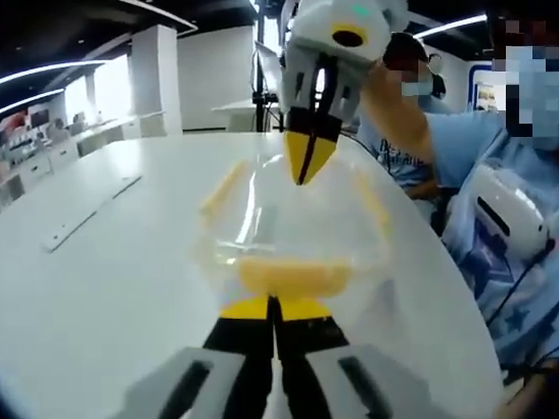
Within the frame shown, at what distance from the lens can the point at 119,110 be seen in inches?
150.30

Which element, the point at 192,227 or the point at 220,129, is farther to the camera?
the point at 220,129

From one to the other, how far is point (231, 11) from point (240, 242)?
5020 millimetres

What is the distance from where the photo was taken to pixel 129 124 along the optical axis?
2.346 meters

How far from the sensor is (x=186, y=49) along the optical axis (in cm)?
373.7

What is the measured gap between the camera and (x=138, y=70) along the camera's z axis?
3.026 metres

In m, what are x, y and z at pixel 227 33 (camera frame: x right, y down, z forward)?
(-1.164, -4.014, 3.597)

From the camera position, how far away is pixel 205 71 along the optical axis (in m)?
4.026

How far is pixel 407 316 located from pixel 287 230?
0.572ft

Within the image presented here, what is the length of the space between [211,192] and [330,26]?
0.315 m

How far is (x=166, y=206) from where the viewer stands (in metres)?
0.317

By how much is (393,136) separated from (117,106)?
19.612ft

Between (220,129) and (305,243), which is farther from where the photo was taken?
(220,129)

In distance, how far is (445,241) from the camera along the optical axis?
1.054ft

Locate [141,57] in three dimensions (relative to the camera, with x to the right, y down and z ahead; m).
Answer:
(-2.812, -3.056, 2.885)

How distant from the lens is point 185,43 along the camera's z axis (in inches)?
144.01

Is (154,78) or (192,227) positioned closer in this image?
(192,227)

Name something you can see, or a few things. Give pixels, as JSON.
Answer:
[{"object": "white table", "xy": [92, 288]}]
